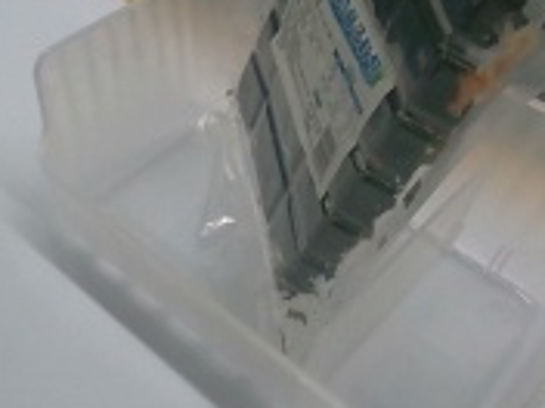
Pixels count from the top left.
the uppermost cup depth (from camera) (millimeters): no uppermost cup visible
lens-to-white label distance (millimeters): 259
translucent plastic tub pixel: (184, 88)
